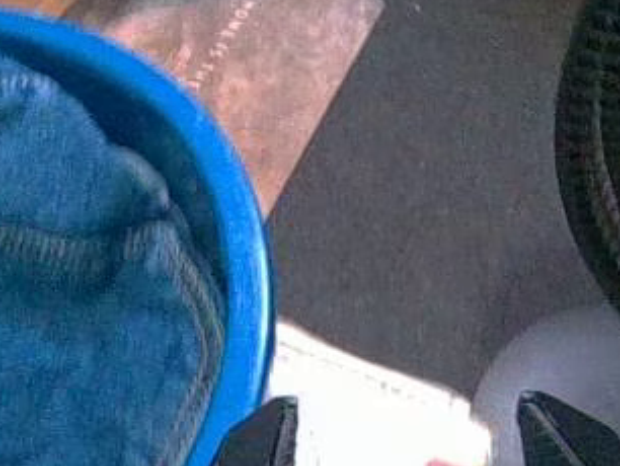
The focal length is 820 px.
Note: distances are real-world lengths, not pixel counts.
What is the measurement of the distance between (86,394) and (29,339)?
2.9 cm

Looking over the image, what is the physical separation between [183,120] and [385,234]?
0.630 m

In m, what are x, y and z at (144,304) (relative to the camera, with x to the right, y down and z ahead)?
(-0.058, 0.025, 0.289)

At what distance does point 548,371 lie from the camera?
791 mm

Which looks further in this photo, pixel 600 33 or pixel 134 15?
pixel 134 15

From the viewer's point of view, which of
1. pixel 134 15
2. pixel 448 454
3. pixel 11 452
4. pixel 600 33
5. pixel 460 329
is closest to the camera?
pixel 11 452

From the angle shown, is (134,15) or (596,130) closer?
(596,130)

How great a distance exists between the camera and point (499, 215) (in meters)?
0.898

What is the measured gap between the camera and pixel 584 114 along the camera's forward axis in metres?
0.381

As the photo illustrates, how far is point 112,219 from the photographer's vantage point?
29.6 centimetres

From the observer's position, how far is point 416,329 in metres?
0.834

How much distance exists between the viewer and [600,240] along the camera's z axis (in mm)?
399

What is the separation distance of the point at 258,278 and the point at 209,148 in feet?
0.167

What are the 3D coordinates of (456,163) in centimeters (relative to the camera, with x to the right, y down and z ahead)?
(16.6, -7.8, 93.7)

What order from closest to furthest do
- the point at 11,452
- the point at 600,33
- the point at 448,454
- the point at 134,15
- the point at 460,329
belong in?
the point at 11,452 → the point at 600,33 → the point at 448,454 → the point at 460,329 → the point at 134,15

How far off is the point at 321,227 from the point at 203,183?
0.632 m

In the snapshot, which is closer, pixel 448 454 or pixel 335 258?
pixel 448 454

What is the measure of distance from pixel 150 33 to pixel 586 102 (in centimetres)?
78.0

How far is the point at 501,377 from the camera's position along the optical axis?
2.578 ft

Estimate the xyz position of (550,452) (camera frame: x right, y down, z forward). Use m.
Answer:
(0.029, 0.027, 0.098)

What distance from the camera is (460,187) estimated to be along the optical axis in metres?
0.920

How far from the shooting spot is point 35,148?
295mm

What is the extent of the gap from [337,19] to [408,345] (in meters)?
0.458
